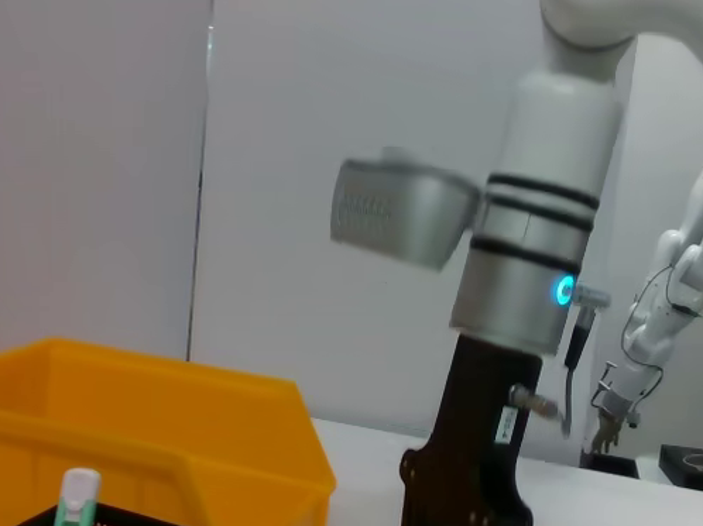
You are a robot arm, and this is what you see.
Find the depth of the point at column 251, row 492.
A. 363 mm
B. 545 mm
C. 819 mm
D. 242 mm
B
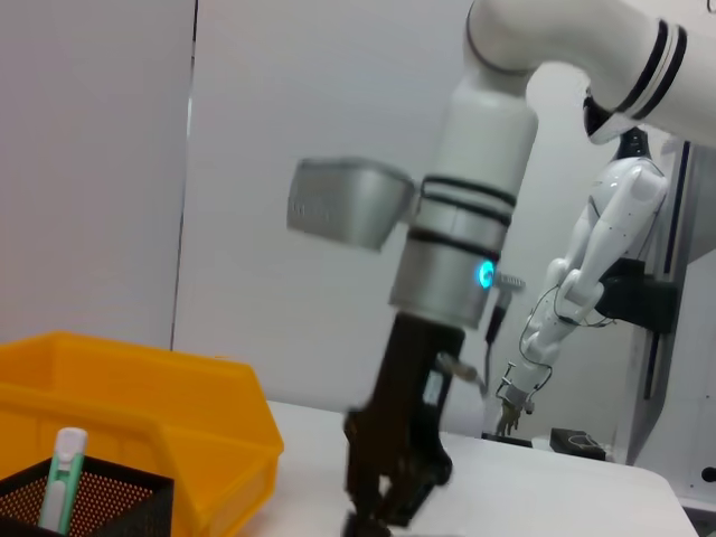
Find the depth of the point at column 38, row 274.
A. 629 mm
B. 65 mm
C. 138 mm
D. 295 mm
A
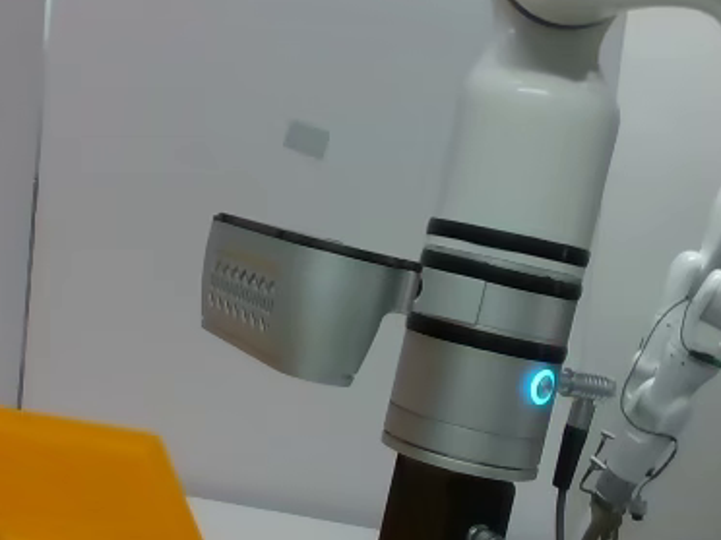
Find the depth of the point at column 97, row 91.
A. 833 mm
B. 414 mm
A
